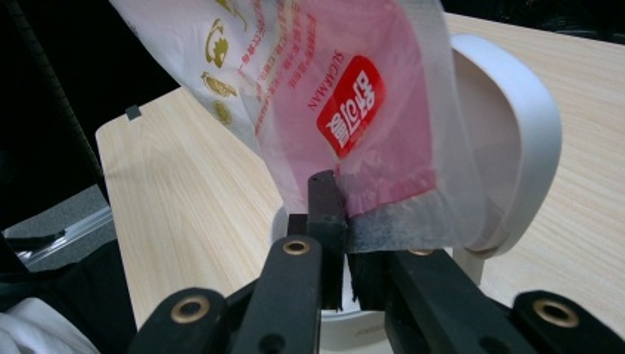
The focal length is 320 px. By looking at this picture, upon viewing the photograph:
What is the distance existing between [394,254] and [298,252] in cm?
2.1

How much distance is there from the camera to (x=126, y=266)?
0.307 m

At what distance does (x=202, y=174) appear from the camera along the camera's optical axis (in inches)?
14.94

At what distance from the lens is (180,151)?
16.70 inches

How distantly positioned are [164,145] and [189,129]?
0.041m

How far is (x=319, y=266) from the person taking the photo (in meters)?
0.066

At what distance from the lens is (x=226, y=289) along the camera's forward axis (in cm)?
26.7

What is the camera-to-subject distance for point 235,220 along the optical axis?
319 millimetres

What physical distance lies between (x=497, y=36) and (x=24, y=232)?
67.81 inches

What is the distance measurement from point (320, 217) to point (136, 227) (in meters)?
0.328

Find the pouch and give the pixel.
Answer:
(332, 95)

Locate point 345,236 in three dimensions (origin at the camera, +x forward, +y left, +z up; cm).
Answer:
(7.7, -0.8, -1.4)

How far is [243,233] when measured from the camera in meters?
0.305

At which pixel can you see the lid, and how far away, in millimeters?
(516, 133), 90 millimeters

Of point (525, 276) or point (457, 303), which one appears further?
point (525, 276)

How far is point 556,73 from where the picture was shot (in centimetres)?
37.2

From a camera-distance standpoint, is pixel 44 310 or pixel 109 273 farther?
pixel 109 273

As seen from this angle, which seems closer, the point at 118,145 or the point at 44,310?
the point at 44,310

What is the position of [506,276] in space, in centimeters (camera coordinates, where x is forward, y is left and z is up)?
(22.7, -13.9, -7.1)
